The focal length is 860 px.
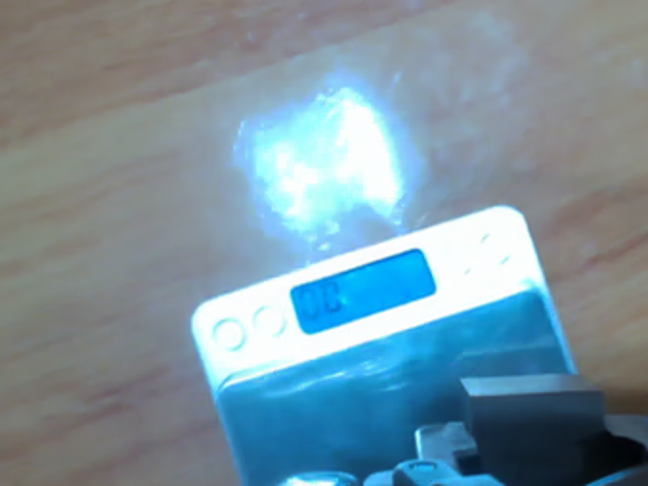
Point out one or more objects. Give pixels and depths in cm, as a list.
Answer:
- block (528, 402): 18.6 cm

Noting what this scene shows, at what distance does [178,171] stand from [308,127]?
0.141ft

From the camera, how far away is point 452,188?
0.268 meters

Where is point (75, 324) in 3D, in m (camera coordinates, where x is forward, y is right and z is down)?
(0.276, -0.077, 0.025)

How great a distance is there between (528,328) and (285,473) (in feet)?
0.273

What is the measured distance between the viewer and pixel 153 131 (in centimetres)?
27.7

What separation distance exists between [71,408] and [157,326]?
36 millimetres

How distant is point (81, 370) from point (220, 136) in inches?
3.32

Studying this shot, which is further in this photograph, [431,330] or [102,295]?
[102,295]

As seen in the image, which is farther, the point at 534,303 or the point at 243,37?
the point at 243,37

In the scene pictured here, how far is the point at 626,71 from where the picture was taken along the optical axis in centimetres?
26.5

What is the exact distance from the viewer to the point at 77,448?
27.3 cm

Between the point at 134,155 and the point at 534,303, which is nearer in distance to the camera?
the point at 534,303

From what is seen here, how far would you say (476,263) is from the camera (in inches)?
10.20

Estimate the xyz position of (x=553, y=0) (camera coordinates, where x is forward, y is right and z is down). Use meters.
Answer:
(0.268, 0.072, -0.076)

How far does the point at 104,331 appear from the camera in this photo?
275 mm

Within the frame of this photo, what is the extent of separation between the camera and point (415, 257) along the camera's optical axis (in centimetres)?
26.0

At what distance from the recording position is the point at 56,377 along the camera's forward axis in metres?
0.275
